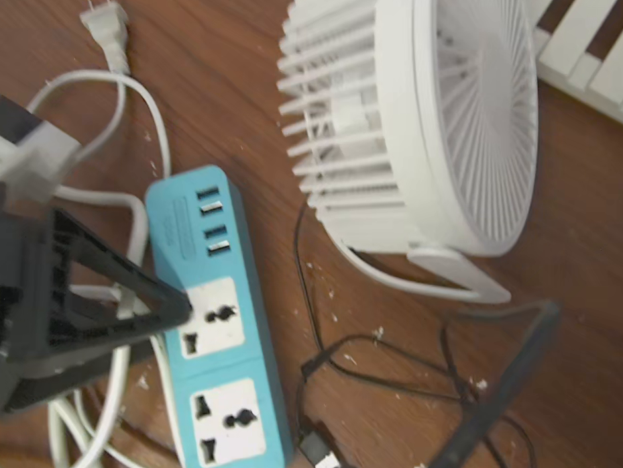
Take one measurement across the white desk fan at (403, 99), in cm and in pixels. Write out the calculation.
True span ~ 11.9 cm
Edges: (282, 104), (537, 94)
Span in pixels = sqrt((537 - 282)**2 + (104 - 94)**2) = 255 px
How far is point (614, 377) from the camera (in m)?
0.226
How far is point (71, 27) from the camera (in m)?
0.335
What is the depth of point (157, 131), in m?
0.291
